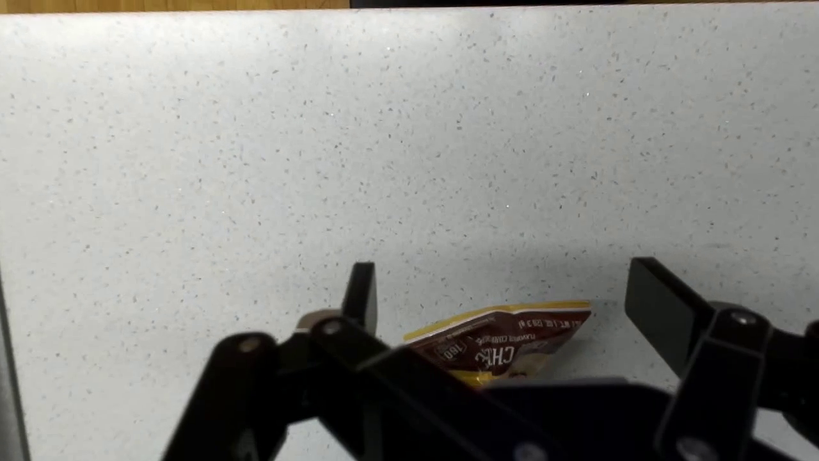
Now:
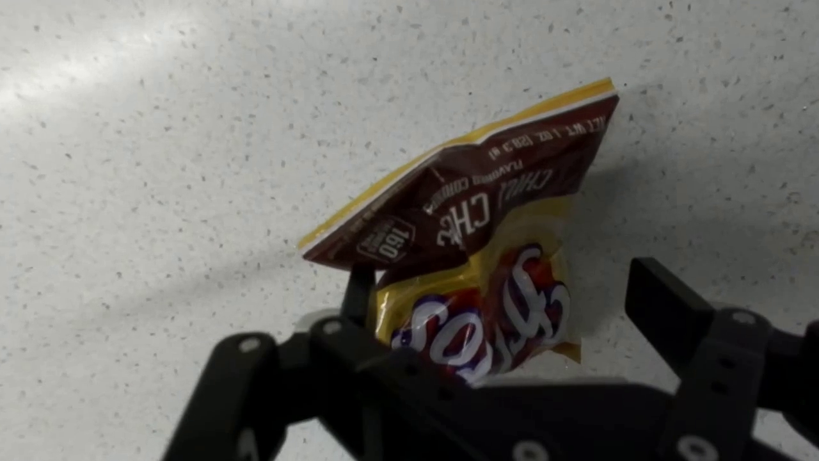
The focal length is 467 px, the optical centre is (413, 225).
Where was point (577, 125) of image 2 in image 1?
[566, 322]
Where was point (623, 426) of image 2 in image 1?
on the gripper
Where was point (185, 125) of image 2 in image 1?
[340, 231]
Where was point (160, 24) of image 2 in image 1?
[352, 175]
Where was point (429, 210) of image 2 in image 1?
[479, 342]
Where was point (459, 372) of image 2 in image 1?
hidden
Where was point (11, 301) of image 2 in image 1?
[175, 295]
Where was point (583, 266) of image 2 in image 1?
hidden
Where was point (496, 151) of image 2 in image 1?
[523, 323]
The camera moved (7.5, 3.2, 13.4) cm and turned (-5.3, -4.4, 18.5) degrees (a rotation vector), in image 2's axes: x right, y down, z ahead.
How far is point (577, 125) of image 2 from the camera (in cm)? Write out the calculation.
Same point in image 1: (566, 322)
Lens distortion: small
Without the rotation = (566, 322) rotated by (5.3, 4.4, -18.5) degrees = (621, 221)
Shift in y = 221 - 125 = 96 px
Pixels from centre = 221 - 225 = -4 px
Depth = (focal length * move down - pixels from centre * move ahead) / shift = (467 * 3.2 - (-4) * 13.4) / 96 = (1494.4 - (-53.6)) / 96 = 1548 / 96 = 16.1 cm
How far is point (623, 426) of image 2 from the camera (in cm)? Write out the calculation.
Same point in image 1: it moves with the camera, so can't triangulate
Depth ≈ 8.2 cm
